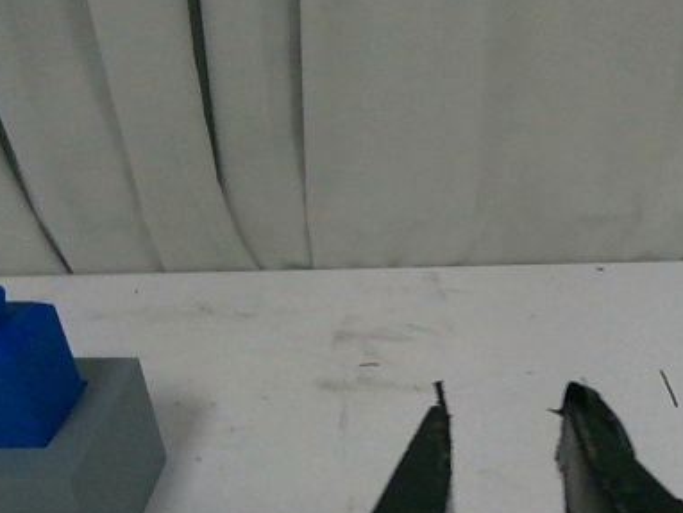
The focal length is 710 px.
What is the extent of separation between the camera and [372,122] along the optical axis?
52.5 cm

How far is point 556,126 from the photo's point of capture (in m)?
0.520

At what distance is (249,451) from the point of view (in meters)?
0.448

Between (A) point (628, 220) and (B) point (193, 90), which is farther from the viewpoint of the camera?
(A) point (628, 220)

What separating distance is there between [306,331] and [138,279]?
0.172 metres

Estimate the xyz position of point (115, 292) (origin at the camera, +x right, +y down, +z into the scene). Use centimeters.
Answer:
(-18.8, 3.0, 61.8)

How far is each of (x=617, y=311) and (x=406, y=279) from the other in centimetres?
17.4

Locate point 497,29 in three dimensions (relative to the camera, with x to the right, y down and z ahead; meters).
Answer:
(0.107, -0.156, 0.480)

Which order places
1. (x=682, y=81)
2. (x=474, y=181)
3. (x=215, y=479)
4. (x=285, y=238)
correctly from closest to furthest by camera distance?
(x=215, y=479) → (x=682, y=81) → (x=474, y=181) → (x=285, y=238)

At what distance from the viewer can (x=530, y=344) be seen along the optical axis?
0.517 meters

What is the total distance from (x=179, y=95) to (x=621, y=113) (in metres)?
0.319

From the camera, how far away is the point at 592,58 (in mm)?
486

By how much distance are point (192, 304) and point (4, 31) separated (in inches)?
9.30

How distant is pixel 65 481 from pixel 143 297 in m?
0.289

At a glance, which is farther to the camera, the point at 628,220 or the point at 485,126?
the point at 628,220

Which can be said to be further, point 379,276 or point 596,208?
point 379,276

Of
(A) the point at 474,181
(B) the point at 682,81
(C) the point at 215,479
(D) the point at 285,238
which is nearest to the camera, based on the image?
(C) the point at 215,479

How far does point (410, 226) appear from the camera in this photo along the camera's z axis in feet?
1.932

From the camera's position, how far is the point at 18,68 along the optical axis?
1.688ft

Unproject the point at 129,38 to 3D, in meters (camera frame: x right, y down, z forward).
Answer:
(-0.140, -0.146, 0.491)

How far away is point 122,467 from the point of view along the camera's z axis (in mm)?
385

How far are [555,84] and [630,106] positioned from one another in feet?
0.198

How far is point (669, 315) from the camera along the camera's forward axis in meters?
0.534
